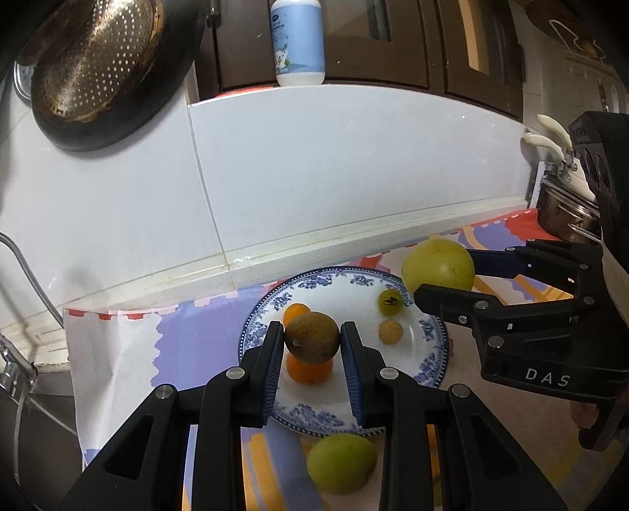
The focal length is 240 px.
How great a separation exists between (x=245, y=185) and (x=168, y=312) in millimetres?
197

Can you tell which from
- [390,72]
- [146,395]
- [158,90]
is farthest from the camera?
[390,72]

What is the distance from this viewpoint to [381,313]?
0.872ft

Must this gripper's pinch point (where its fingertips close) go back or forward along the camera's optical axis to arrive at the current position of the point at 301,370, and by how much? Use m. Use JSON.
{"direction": "forward", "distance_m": 0.061}

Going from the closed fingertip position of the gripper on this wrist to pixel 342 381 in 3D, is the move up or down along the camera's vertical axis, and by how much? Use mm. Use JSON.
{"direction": "down", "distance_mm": 71}

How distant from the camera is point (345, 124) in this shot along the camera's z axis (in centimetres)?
24.5

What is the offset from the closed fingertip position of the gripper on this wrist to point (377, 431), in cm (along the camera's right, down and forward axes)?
(5.2, 9.5, 2.3)

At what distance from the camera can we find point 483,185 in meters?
0.368

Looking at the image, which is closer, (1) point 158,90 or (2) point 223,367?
(1) point 158,90

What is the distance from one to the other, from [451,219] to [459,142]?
135mm

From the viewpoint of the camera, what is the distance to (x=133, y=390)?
0.642 feet

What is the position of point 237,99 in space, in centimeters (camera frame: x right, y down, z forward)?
(-7.6, -17.2, 19.6)

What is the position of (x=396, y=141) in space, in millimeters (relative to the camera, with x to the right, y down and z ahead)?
(112, -166, 275)

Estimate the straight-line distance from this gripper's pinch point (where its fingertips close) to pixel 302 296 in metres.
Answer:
0.166

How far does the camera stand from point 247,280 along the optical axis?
30.7 centimetres

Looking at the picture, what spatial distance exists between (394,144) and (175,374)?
387 mm

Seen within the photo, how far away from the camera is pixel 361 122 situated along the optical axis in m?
0.249

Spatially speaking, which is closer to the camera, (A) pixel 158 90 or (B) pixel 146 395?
(A) pixel 158 90

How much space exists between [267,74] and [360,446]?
0.393 meters

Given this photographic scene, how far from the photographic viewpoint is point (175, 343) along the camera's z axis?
0.251m

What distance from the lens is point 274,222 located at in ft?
0.958

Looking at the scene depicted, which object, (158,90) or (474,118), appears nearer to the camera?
(158,90)

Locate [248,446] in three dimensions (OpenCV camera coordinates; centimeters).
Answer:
(-5.4, 15.2, 15.8)

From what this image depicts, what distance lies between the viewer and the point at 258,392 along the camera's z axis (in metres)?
0.070

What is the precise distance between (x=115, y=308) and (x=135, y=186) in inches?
7.00

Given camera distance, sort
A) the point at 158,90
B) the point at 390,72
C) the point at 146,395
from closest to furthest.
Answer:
the point at 158,90
the point at 146,395
the point at 390,72

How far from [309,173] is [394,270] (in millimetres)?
173
